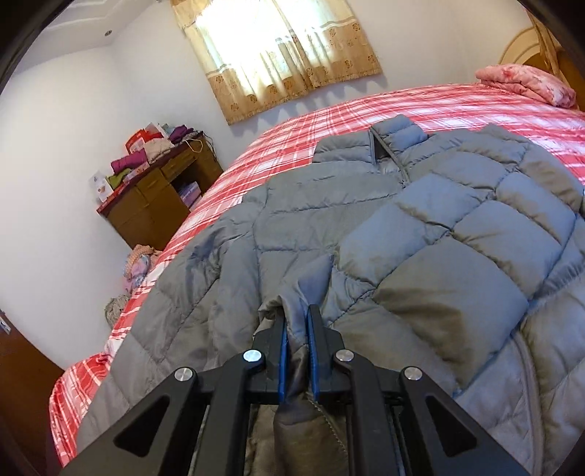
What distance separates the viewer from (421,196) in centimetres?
14.9

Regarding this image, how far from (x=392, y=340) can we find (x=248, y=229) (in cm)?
18.8

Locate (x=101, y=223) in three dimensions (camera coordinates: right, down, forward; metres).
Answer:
(-1.463, -0.238, 1.248)

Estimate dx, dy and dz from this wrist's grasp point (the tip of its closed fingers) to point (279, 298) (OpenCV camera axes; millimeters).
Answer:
(-8, -13, -18)

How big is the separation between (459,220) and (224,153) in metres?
2.232

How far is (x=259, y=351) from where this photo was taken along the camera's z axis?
0.077 meters

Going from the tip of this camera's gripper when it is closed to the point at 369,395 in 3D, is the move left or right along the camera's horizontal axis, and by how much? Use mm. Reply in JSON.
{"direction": "right", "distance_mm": 22}

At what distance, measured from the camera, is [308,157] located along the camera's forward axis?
1.426 feet

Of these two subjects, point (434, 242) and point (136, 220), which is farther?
point (136, 220)

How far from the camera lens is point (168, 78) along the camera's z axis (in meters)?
1.434

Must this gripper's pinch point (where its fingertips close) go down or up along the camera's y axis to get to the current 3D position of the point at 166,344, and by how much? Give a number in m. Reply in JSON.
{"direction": "down", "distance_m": 0.053}

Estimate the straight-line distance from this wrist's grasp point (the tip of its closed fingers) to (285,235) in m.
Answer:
0.099

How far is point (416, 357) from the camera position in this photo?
0.086 metres

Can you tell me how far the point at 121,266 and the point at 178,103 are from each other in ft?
5.191

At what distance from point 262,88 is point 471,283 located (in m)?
2.026

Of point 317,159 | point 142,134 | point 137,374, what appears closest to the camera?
point 137,374

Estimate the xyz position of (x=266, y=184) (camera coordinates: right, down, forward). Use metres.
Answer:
(-0.040, -0.100, 0.314)

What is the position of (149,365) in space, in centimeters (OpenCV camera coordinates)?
(-14.5, 11.1, 17.3)

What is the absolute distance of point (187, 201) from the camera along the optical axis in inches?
62.74

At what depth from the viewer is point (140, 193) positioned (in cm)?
115.3

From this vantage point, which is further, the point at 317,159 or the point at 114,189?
the point at 114,189

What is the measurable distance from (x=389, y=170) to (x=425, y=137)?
111 mm

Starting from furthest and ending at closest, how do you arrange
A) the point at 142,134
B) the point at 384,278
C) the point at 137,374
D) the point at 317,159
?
the point at 142,134 > the point at 317,159 > the point at 137,374 > the point at 384,278

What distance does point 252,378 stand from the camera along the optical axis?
0.067m

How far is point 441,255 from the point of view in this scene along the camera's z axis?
11.1 cm

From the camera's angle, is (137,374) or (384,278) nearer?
(384,278)

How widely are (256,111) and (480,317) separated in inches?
81.08
